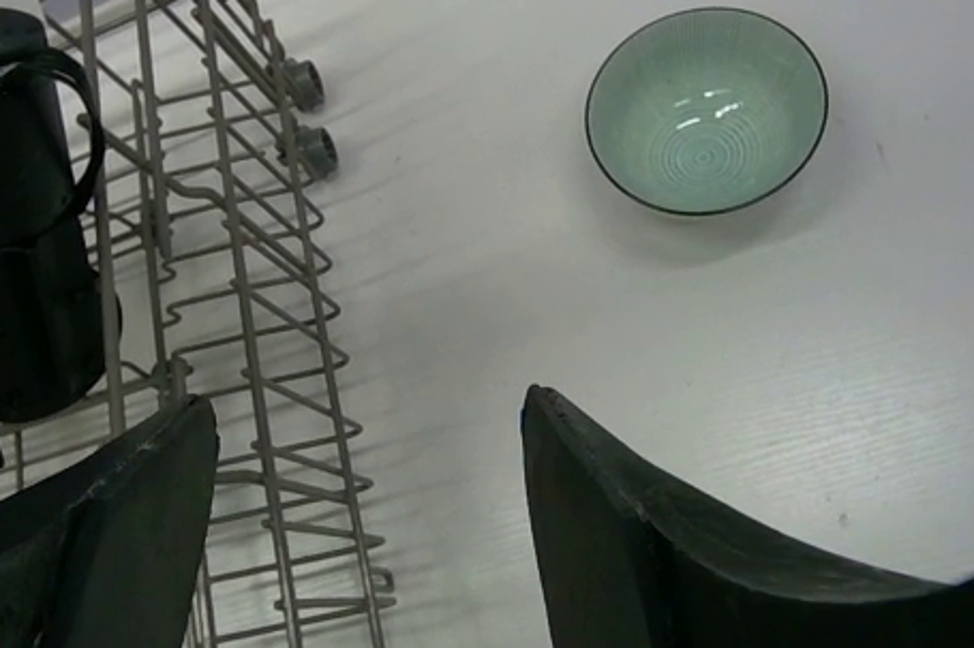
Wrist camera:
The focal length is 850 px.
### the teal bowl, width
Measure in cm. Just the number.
11.2

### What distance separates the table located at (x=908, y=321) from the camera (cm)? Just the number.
40.1

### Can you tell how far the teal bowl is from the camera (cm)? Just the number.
45.4

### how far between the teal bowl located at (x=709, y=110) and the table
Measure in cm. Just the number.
14.6

